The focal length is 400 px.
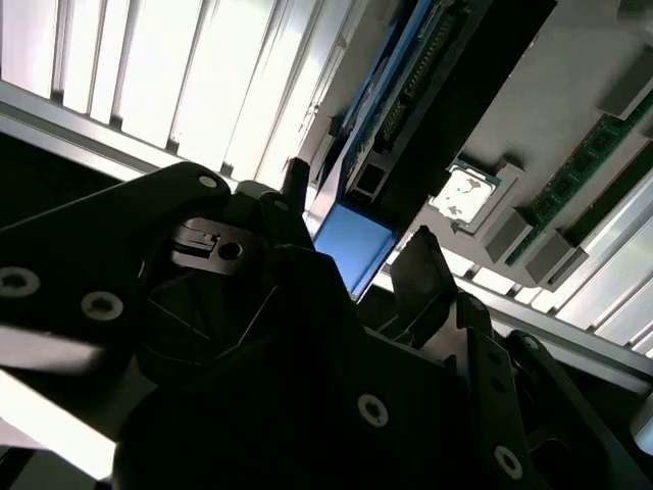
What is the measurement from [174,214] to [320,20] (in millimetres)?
191

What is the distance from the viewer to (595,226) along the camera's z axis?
261 millimetres

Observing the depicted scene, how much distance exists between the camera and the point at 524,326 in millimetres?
337

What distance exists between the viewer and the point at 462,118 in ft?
0.35

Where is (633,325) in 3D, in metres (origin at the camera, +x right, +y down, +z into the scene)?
(0.253, 0.067, 0.328)

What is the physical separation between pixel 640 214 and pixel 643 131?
7.0cm

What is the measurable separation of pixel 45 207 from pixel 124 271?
1.41m

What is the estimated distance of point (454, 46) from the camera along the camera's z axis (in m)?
0.10

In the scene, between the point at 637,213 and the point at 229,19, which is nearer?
the point at 229,19

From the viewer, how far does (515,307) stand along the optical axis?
32.6 cm

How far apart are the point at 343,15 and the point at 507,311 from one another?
0.25 m

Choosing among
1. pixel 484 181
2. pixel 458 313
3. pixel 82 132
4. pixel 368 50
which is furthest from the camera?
pixel 82 132

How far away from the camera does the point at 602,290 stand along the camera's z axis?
1.027 ft

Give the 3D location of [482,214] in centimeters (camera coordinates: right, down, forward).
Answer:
(10.4, -1.9, 26.7)

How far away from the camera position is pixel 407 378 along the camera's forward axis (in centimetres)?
8.3

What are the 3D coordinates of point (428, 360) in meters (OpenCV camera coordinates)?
(0.023, 0.027, 0.091)

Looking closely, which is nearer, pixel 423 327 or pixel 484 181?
pixel 423 327

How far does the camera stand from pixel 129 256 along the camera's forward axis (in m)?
0.07

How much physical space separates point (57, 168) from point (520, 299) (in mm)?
1280

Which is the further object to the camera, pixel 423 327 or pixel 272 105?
pixel 272 105

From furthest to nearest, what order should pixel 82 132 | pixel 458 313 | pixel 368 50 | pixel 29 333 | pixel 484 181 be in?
pixel 82 132 > pixel 484 181 > pixel 368 50 > pixel 458 313 > pixel 29 333

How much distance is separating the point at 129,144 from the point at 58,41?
0.07 m

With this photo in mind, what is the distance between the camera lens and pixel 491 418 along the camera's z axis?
0.08 metres
